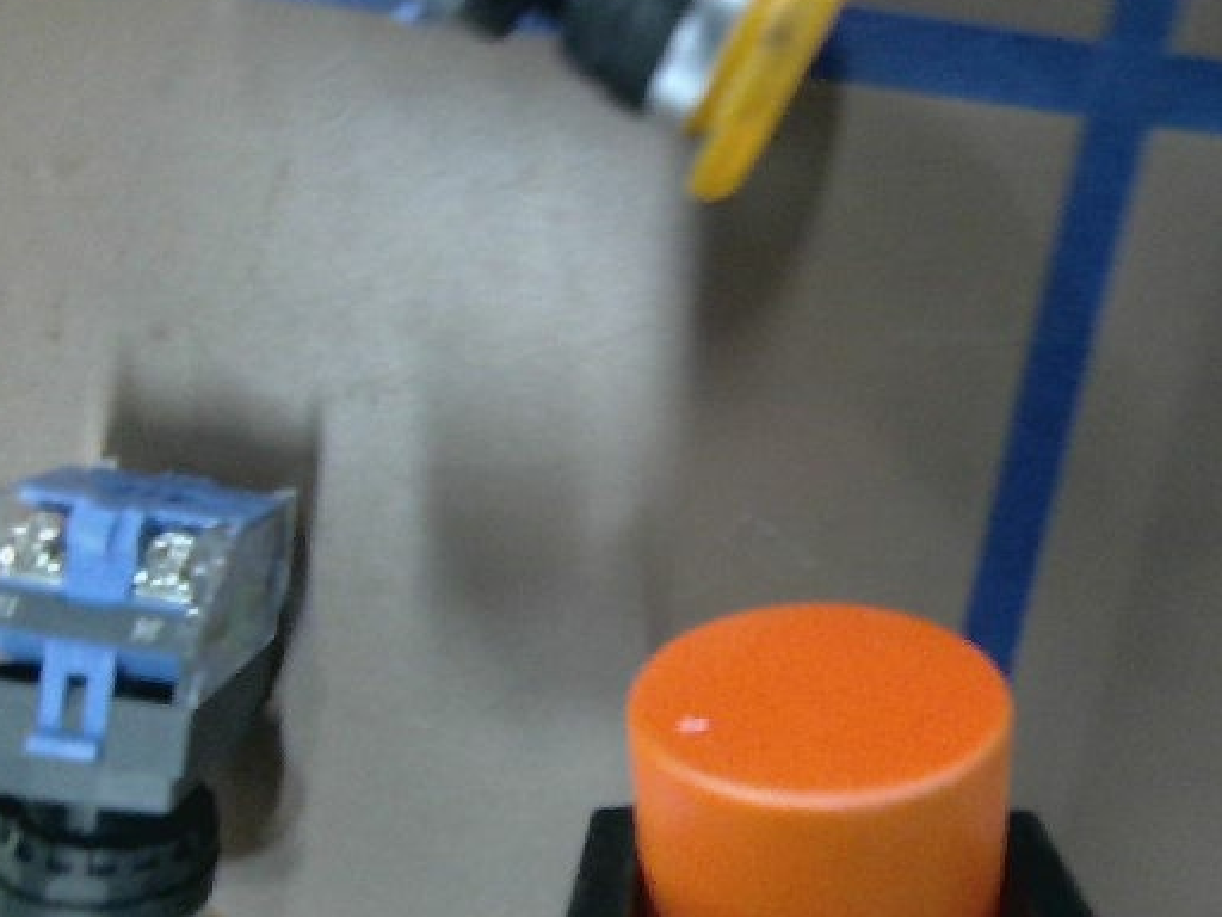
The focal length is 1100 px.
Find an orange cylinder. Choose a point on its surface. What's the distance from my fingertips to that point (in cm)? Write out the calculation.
Where the fingertips would meet: at (824, 862), depth ~ 16.0 cm
Orange cylinder: at (819, 746), depth ~ 12.2 cm
Forward = object depth - fingertip depth = 12.2 - 16.0 = -3.8 cm
Right of the fingertips ~ -0.3 cm
Down from the fingertips ~ -2.7 cm
Straight-line distance = sqrt(forward**2 + right**2 + down**2) = sqrt((-3.8)**2 + (-0.3)**2 + (-2.7)**2) = 4.7 cm
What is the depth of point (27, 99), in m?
0.148
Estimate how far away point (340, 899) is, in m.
0.190
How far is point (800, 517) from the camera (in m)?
0.174
